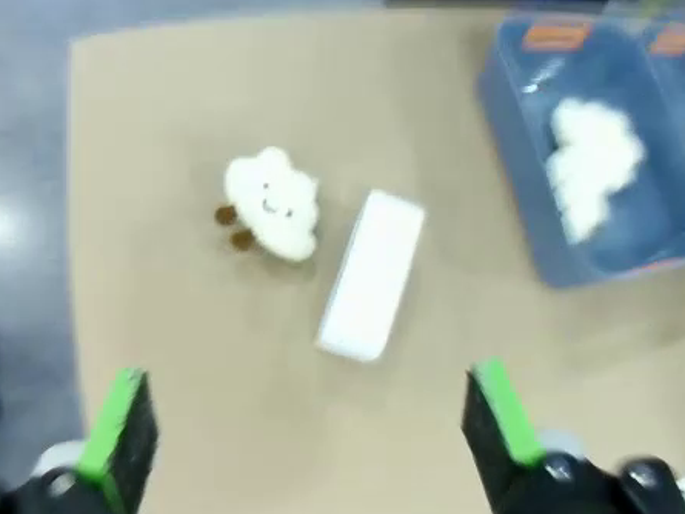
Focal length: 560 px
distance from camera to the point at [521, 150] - 0.506 meters.
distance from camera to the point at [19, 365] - 1.248 meters.
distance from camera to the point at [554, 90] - 0.594 meters.
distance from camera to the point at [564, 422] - 0.499 meters.
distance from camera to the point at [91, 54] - 0.531 meters.
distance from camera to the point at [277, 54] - 0.561 meters.
